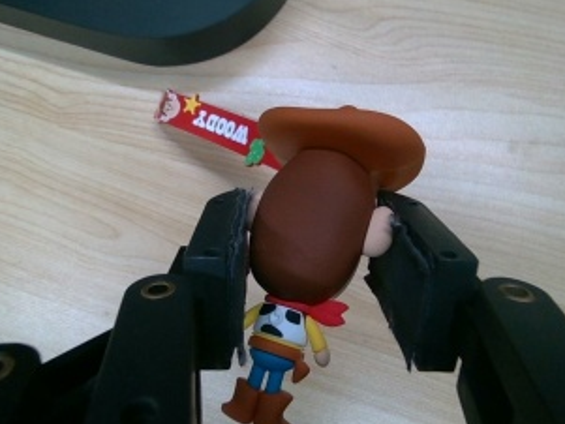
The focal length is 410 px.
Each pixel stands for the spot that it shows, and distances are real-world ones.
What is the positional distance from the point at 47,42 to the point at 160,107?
0.279 feet

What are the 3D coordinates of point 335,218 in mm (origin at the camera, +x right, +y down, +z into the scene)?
(12, 1, 91)

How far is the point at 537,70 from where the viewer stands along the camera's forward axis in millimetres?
222

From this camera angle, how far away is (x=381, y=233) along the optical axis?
0.310 feet

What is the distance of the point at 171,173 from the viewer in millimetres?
220

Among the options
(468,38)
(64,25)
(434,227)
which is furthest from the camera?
(468,38)

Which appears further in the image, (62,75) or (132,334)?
(62,75)

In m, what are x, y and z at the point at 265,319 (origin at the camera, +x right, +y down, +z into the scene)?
(-0.004, 0.024, 0.089)

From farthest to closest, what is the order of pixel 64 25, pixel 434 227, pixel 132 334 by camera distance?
pixel 64 25
pixel 434 227
pixel 132 334

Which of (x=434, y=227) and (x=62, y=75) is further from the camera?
(x=62, y=75)

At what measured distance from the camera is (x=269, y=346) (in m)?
0.086

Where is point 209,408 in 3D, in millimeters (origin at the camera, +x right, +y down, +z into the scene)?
(-37, 98, 203)

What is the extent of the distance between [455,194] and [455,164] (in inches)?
0.64

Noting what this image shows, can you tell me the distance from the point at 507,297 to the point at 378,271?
3.7 cm

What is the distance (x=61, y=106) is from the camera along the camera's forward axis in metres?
0.227

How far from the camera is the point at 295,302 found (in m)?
0.092

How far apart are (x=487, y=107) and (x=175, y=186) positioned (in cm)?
17.3

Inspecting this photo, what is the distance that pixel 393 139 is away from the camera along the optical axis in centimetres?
9.3

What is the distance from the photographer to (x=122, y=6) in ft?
0.759

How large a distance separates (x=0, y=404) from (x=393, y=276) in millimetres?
74

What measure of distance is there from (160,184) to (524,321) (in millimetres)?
190

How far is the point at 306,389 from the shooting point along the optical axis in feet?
0.668

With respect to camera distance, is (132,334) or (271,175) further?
(271,175)
